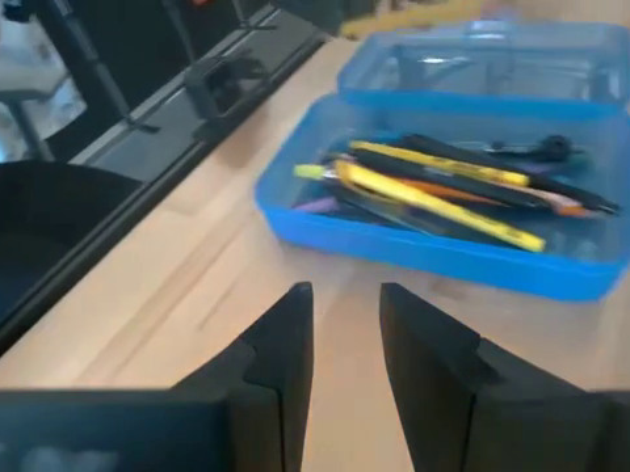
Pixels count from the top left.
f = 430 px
(1) Based on this photo, what's the distance between the surface at (381, 231) and the surface at (25, 300) (mm)? Just the number.
Solution: 259
(2) Based on this photo, what's the distance between the surface at (183, 349) and the surface at (437, 311) (mm)? Just the number.
Solution: 201
(3) Based on this photo, what's the distance between the surface at (221, 188) and the surface at (414, 434) (mm)? Just the number.
Solution: 298
